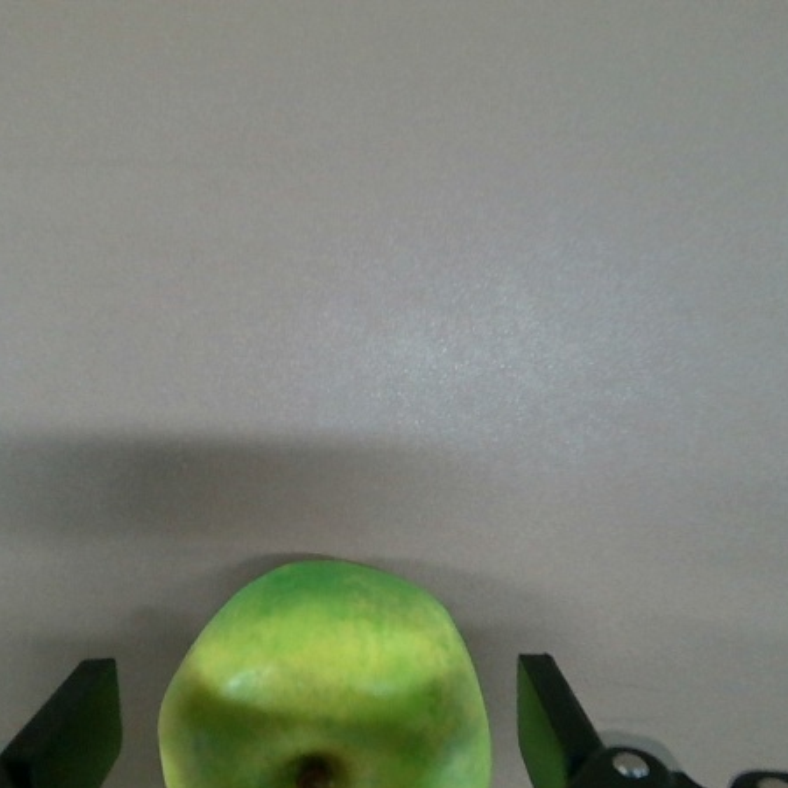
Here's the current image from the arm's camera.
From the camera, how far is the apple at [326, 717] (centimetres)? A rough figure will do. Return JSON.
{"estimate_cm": 14}
